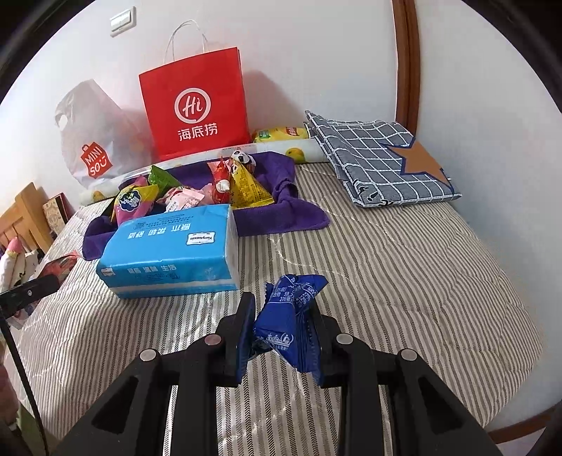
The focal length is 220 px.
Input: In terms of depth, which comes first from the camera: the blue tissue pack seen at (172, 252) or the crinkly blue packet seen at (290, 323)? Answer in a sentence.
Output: The crinkly blue packet is nearer.
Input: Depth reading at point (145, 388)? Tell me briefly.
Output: Depth: 1.8 in.
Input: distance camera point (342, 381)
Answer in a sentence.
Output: Point (342, 381) sits about 2.5 in away.
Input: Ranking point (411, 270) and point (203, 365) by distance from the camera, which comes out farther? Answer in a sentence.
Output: Point (411, 270), it's more distant.
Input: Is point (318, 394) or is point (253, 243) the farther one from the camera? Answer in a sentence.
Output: The farther one is point (253, 243).
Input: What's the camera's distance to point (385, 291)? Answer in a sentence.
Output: The depth is 7.9 in.
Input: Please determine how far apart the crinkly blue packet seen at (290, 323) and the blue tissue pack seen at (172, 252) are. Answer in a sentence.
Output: They're about 5.6 in apart.
